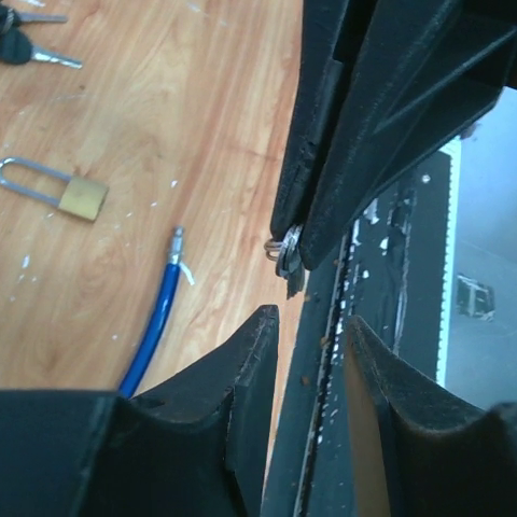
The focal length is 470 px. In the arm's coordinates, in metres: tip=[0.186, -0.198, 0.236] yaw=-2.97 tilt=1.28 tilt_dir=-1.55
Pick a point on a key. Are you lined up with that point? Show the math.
Key: pixel (10, 47)
Going straight down, the gripper lands at: (174, 387)
Gap right in the image ≈ -0.155 m
Gap up in the image ≈ 0.235 m
Image right, in the arm's axes = (cos(yaw), sin(yaw)) = (cos(-2.97), sin(-2.97)) = (-0.985, -0.171)
Image up, in the arm's axes = (-sin(yaw), cos(yaw)) = (0.171, -0.985)
Move = gap right * image right + gap up * image up = -0.155 * (-0.985, -0.171) + 0.235 * (0.171, -0.985) = (0.193, -0.205) m
Target = tip + move = (0.186, -0.198) + (0.193, -0.205) = (0.379, -0.403) m
Distance to move = sqrt(0.193^2 + (-0.205)^2) = 0.282 m
Lined up (within 0.02 m)? 0.282 >= 0.02, so no
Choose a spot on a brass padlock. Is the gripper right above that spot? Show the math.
Brass padlock: pixel (80, 201)
Going straight down, the gripper lands at: (174, 387)
Gap right in the image ≈ -0.086 m
Gap up in the image ≈ 0.124 m
Image right, in the arm's axes = (cos(yaw), sin(yaw)) = (cos(-2.97), sin(-2.97)) = (-0.985, -0.171)
Image up, in the arm's axes = (-sin(yaw), cos(yaw)) = (0.171, -0.985)
Move = gap right * image right + gap up * image up = -0.086 * (-0.985, -0.171) + 0.124 * (0.171, -0.985) = (0.106, -0.107) m
Target = tip + move = (0.186, -0.198) + (0.106, -0.107) = (0.292, -0.305) m
Distance to move = sqrt(0.106^2 + (-0.107)^2) = 0.151 m
Lined up (within 0.02 m)? 0.151 >= 0.02, so no
